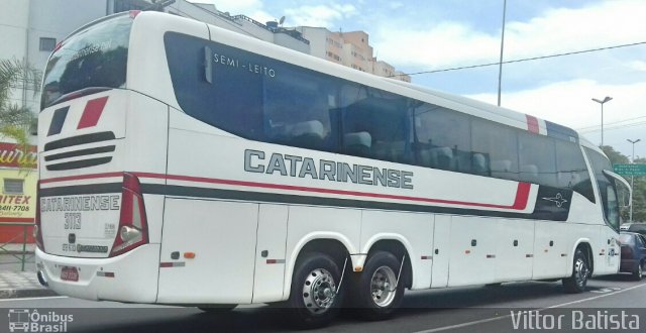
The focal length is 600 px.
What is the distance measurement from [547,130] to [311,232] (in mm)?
7644

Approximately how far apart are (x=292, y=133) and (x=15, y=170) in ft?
61.7

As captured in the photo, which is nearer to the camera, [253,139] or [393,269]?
[253,139]

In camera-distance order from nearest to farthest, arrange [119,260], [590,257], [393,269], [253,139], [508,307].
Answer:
[119,260] < [253,139] < [393,269] < [508,307] < [590,257]

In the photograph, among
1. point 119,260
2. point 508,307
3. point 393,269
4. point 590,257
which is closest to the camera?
point 119,260

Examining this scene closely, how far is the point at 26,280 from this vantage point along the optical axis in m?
13.0

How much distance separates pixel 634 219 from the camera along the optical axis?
69875mm

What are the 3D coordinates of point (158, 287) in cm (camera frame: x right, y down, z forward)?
(-175, 129, 641)

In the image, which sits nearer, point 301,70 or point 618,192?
point 301,70

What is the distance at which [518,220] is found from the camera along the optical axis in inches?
478

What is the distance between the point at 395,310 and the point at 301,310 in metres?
2.11

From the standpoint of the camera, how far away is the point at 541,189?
12.9 meters

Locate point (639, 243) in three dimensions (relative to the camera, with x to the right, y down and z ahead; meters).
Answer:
(9.89, 2.41, 18.80)

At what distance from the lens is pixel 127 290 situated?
20.5ft

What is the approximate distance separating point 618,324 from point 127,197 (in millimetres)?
7840

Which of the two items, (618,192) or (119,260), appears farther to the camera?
(618,192)

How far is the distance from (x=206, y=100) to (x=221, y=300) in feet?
7.62

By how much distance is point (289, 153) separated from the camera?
783 cm

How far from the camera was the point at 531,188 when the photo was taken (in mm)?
12586

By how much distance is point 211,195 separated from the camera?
6.93 metres

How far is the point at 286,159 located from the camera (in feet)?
25.5

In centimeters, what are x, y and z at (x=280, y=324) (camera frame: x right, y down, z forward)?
(-61, 226, 861)

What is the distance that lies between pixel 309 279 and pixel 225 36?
331cm
